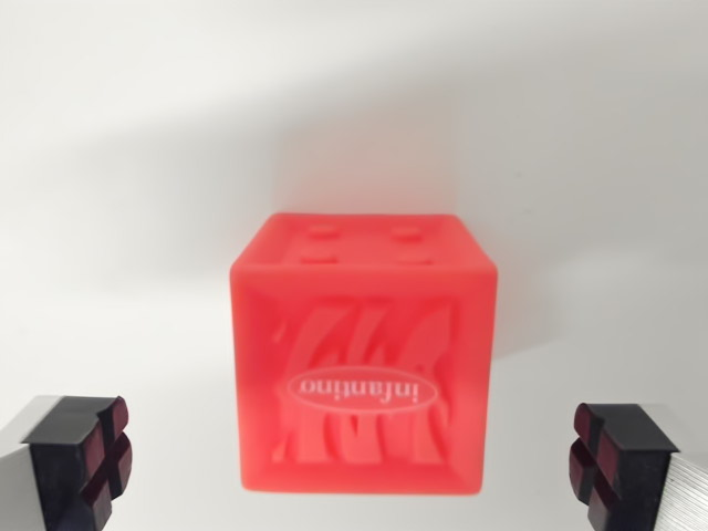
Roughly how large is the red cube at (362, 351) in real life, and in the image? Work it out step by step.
Real size ≈ 7.2 cm
Endpoints: (361, 491), (364, 215)
Apparent size = sqrt((364 - 361)^2 + (491 - 215)^2) = 276 px
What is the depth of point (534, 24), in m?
0.146
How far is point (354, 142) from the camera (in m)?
0.156
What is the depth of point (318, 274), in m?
0.114
